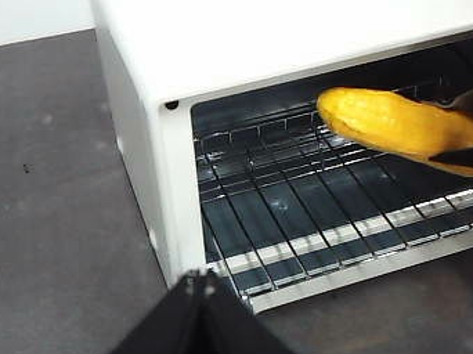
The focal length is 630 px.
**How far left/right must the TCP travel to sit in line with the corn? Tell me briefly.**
Around 10 cm right.

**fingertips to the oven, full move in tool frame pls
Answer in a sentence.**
The oven is 1 cm right, 1 cm up and 27 cm forward.

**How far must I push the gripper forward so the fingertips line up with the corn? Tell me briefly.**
23 cm more.

